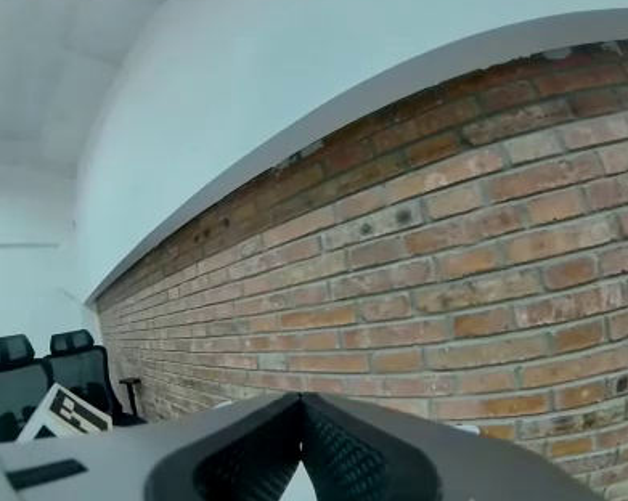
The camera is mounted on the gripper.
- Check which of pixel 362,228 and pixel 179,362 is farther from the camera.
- Pixel 179,362.
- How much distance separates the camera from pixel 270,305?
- 0.668 m.
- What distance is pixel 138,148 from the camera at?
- 0.938 m.
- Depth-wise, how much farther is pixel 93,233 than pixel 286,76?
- 0.983 m.
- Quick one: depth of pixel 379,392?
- 0.486 m.
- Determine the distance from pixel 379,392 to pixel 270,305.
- 0.369 m.
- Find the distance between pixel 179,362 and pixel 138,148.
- 1.012 m.
